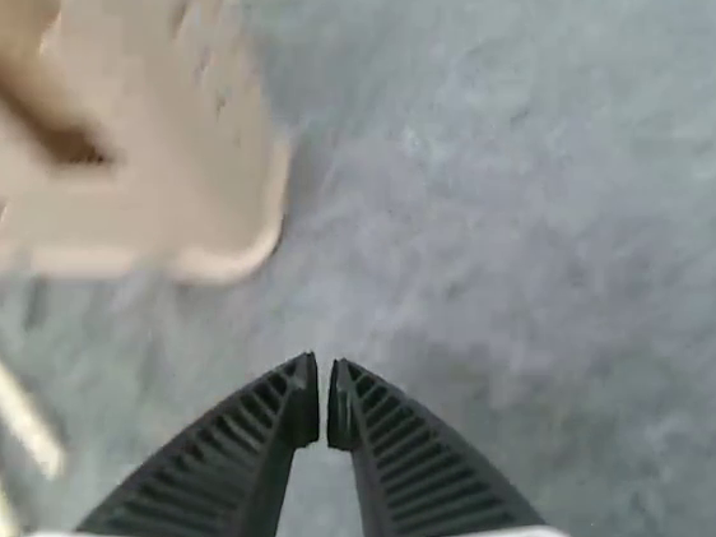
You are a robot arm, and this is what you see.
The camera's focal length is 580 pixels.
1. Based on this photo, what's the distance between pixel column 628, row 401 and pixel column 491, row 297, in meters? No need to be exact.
0.05 meters.
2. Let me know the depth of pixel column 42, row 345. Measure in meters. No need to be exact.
0.20 meters.
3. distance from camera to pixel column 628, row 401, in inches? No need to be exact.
7 inches.
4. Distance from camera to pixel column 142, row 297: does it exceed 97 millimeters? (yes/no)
Yes.
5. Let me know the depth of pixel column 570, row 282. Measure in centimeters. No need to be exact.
19 centimeters.
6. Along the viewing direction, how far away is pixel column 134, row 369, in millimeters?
189 millimeters.
